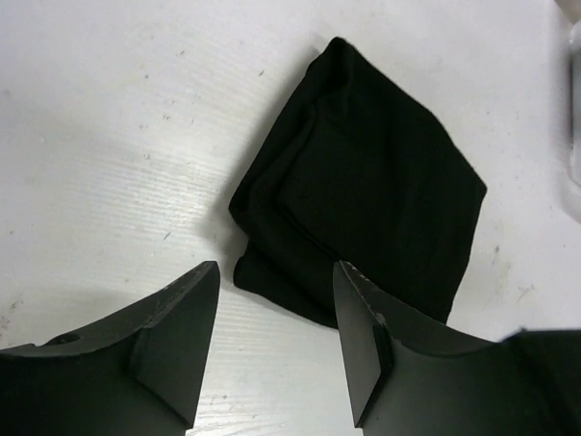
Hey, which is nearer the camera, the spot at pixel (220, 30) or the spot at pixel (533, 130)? spot at pixel (220, 30)
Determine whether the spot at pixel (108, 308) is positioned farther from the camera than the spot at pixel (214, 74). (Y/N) N
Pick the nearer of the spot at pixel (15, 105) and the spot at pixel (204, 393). spot at pixel (15, 105)
